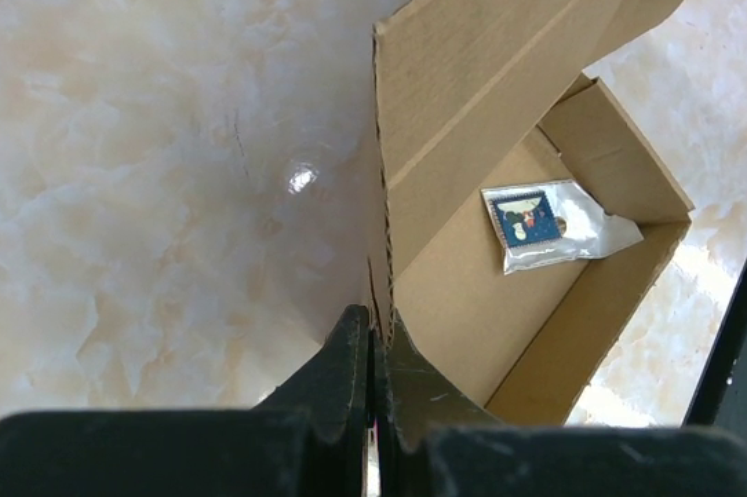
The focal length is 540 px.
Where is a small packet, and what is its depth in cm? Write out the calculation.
Location: (547, 222)
Opposite edges: (556, 182), (569, 260)
Size in the image = √((569 − 556)² + (260 − 182)²) = 79 px
Actual size ≈ 4.5 cm
Depth = focal length × actual size / size in the image = 540 × 4.5 / 79 = 30.8 cm
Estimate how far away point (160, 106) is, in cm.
24.8
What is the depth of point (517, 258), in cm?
28.9
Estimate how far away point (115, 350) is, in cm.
22.9
